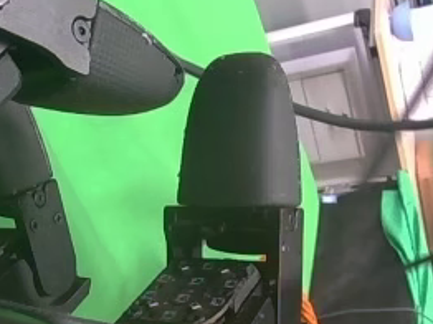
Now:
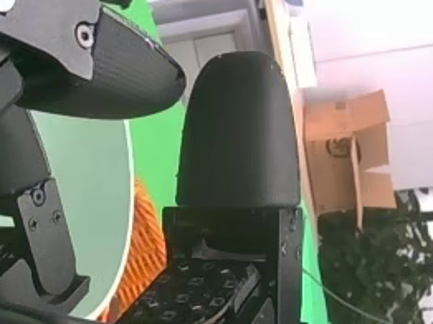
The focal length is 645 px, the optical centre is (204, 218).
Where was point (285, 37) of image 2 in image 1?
[395, 73]
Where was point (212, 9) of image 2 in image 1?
[319, 48]
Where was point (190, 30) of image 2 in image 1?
[298, 70]
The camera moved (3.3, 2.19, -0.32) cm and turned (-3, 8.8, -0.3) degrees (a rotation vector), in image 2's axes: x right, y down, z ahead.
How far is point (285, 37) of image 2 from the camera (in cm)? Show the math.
Same point in image 1: (395, 73)
Lens distortion: small
Without the rotation = (395, 73) rotated by (3, -8.8, 0.3) degrees = (294, 43)
Disparity in x = 294 - 285 = 9 px, too small to triangulate
Depth by eye: about 217.9 cm
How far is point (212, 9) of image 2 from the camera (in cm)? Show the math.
Same point in image 1: (319, 48)
Lens distortion: small
Without the rotation = (319, 48) rotated by (3, -8.8, 0.3) degrees = (221, 15)
Disparity in x = 221 - 212 = 9 px, too small to triangulate
Depth by eye: about 224.2 cm
